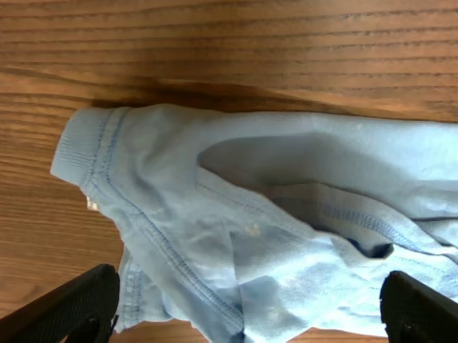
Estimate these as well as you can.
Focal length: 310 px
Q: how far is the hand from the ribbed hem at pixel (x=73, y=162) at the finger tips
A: 0.108 m
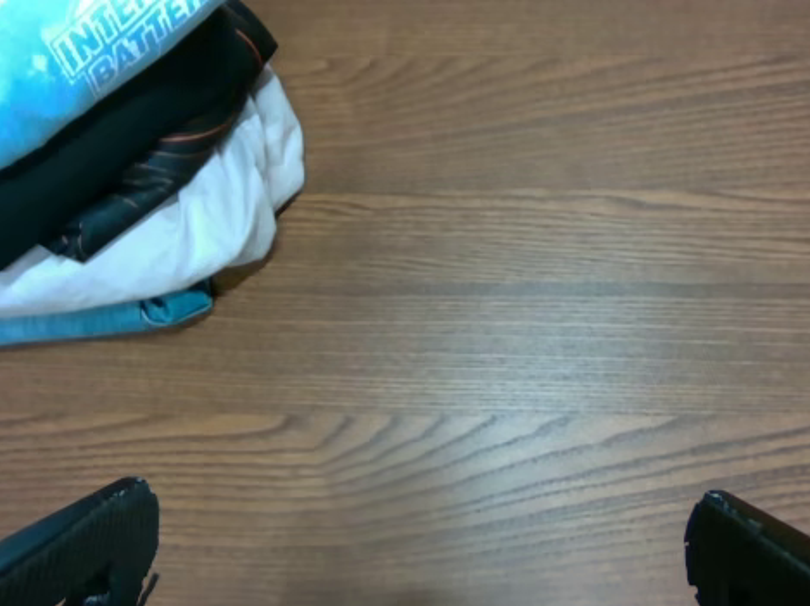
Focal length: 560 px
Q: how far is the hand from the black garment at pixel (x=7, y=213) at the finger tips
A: 0.301 m
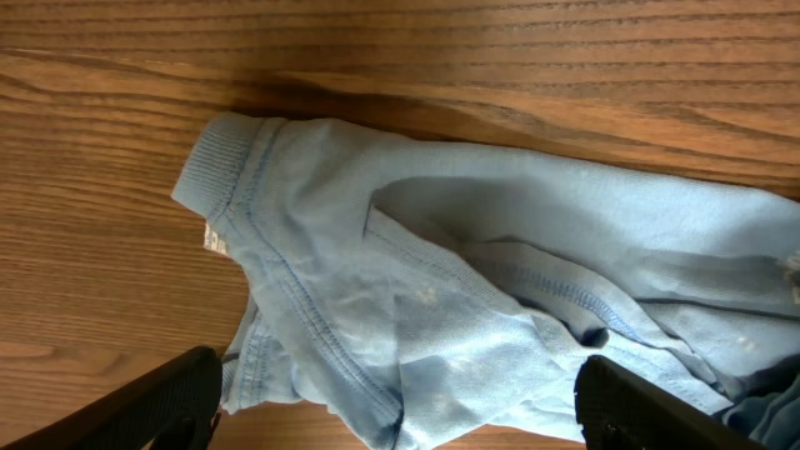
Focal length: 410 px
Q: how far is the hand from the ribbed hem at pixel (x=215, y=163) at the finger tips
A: 0.100 m
